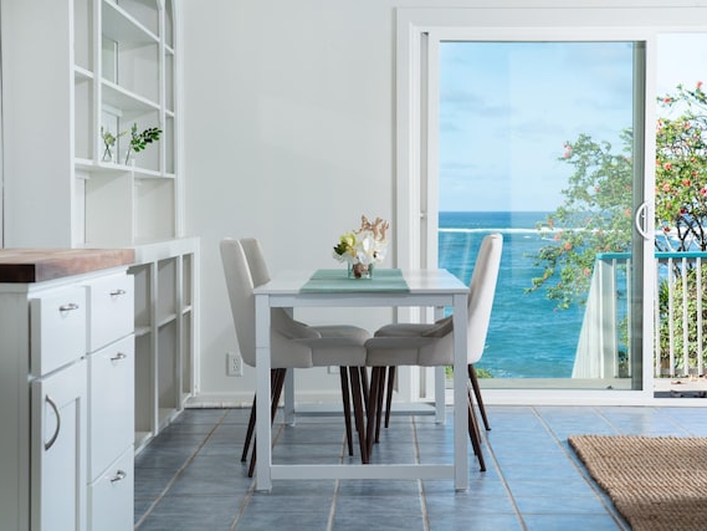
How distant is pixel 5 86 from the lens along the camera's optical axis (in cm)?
350

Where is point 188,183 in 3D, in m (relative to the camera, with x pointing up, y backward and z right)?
(0.45, -5.39, -0.90)

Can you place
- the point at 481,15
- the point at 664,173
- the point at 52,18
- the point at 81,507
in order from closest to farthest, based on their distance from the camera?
1. the point at 81,507
2. the point at 52,18
3. the point at 481,15
4. the point at 664,173

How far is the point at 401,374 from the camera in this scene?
539 centimetres

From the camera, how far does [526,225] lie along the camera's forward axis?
18.1 feet

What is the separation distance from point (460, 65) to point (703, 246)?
2438 mm

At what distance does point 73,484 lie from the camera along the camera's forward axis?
90.2 inches

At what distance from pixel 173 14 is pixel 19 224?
208 cm

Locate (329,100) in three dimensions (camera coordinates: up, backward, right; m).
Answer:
(0.90, -5.37, -0.13)

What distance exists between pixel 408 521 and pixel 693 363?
3.81 m

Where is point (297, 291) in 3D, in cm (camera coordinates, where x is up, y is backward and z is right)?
(-10, -365, -21)

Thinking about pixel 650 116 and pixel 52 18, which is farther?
pixel 650 116

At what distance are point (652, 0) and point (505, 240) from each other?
1521 mm

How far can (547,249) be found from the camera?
18.2 ft

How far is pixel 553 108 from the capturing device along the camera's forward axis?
216 inches

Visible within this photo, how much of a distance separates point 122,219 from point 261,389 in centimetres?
119

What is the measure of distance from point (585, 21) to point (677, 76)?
7.76 feet

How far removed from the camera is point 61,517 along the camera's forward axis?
2.19 m

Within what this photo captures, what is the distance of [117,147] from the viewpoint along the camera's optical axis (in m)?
4.42

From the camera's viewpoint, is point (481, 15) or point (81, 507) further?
point (481, 15)

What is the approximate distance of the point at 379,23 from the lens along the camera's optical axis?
17.5 ft

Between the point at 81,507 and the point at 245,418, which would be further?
the point at 245,418

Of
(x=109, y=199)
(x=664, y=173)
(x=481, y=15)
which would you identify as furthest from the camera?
(x=664, y=173)
